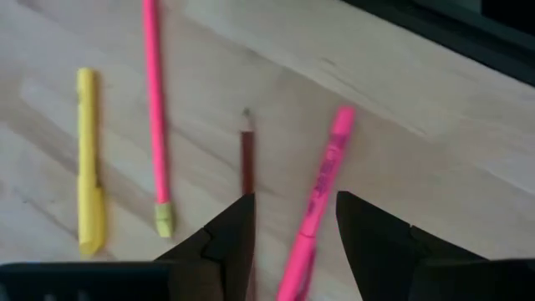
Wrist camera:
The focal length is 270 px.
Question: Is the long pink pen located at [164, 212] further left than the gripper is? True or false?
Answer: True

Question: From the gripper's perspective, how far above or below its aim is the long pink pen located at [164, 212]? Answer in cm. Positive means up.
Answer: -3.8

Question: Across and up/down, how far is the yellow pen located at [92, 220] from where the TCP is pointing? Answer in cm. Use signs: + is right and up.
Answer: [-13.2, -5.1]

